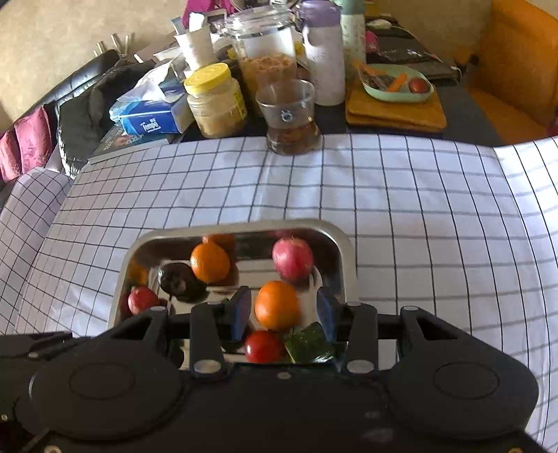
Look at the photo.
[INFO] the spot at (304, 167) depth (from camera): 34.5 cm
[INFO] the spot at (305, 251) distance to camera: 23.5 cm
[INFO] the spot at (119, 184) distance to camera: 40.3 cm
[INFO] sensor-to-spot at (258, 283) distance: 26.4 cm
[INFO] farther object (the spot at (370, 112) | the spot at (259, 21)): the spot at (370, 112)
